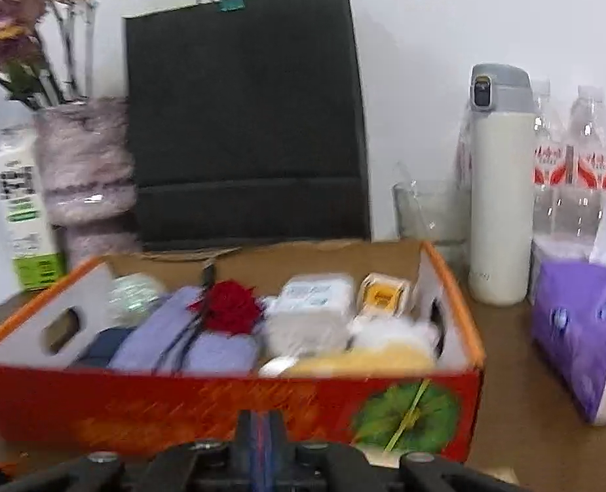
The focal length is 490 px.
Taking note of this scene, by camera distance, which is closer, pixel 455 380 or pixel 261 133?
pixel 455 380

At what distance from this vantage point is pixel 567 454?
0.253m

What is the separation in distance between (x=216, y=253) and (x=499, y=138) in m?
0.293

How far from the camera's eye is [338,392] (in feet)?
0.789

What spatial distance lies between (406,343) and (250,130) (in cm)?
29.1

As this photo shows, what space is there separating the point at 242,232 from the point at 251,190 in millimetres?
48

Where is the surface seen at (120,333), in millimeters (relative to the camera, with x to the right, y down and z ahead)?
(-155, 73, 391)

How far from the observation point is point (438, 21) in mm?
521

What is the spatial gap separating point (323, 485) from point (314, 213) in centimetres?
42.3

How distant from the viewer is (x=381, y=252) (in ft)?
1.488

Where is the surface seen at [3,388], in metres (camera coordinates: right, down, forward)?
(-0.196, 0.090, 0.266)

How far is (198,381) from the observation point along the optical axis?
0.245 meters

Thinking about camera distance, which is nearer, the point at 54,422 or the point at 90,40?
the point at 54,422

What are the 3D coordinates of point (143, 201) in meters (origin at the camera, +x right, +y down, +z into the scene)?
(-0.181, -0.054, 0.536)

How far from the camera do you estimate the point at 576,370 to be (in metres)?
0.296

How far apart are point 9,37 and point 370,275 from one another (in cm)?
43.6

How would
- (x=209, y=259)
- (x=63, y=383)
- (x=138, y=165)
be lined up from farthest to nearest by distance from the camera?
(x=138, y=165)
(x=209, y=259)
(x=63, y=383)

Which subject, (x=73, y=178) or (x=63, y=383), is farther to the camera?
(x=73, y=178)

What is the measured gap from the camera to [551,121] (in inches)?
19.55

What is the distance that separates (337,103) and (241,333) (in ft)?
0.783

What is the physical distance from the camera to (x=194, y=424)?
0.842ft

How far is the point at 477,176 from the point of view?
0.457 m

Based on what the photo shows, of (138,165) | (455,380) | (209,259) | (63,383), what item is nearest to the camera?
(455,380)
